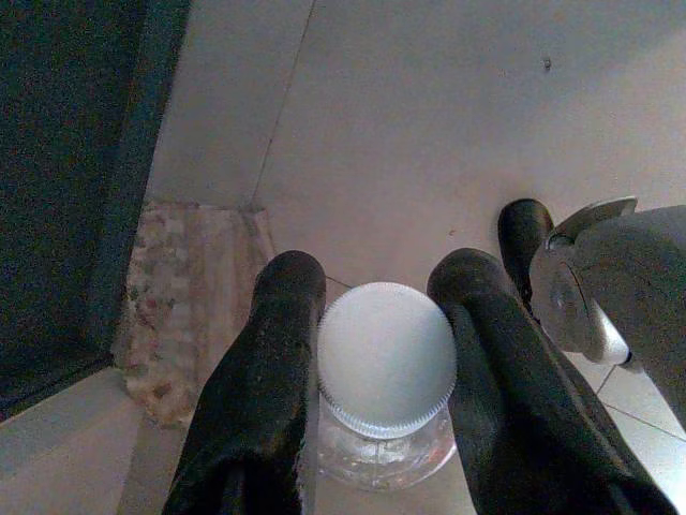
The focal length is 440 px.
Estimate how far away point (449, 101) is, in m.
0.578
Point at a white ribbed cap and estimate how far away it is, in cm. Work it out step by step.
Pixel: (386, 355)
Edge pixels: (383, 282), (390, 438)
Span in the image = sqrt((390 - 383)^2 + (438 - 282)^2) = 156 px
Actual span ≈ 2.8 cm
Distance from the camera = focal length * actual span / span in the image = 440 * 2.8 / 156 = 7.9 cm
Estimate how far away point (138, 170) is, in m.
0.610
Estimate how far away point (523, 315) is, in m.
0.075
